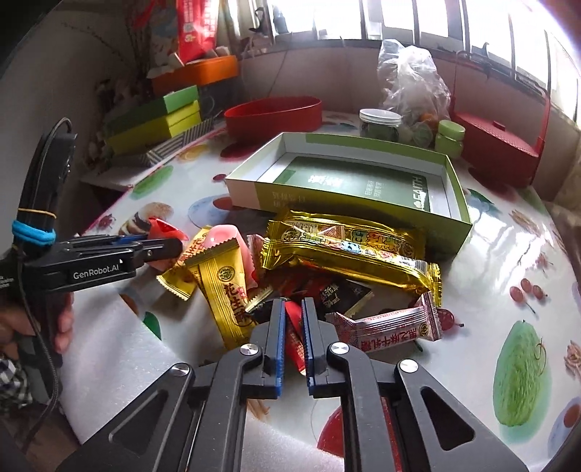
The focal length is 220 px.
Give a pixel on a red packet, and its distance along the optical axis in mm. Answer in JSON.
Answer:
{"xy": [295, 335], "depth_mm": 109}

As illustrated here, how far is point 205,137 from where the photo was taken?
0.493 m

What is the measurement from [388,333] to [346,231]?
0.083 m

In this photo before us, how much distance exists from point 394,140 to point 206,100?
53.7cm

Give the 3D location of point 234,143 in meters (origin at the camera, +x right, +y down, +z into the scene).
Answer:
(-0.110, -0.204, 0.399)

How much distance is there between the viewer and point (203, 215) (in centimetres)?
24.3

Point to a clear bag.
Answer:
(410, 73)

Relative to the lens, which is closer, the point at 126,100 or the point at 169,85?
the point at 169,85

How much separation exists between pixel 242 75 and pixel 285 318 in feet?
2.474

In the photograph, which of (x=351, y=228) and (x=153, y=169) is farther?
(x=153, y=169)

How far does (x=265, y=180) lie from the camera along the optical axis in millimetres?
275

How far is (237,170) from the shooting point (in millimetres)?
235

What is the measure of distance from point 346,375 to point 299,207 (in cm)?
16.6

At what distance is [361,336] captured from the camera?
11.6 cm

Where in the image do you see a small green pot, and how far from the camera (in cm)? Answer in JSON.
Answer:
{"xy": [450, 136], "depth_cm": 26.4}

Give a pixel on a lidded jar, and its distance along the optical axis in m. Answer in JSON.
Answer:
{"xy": [380, 125], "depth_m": 0.287}

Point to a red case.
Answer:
(498, 153)

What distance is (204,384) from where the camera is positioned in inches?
2.39

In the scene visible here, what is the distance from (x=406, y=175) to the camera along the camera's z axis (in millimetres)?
255

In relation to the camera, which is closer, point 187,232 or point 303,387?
point 303,387

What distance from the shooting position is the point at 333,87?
0.496m

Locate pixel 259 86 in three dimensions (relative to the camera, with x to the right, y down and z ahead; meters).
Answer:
(-0.098, -0.513, 0.574)
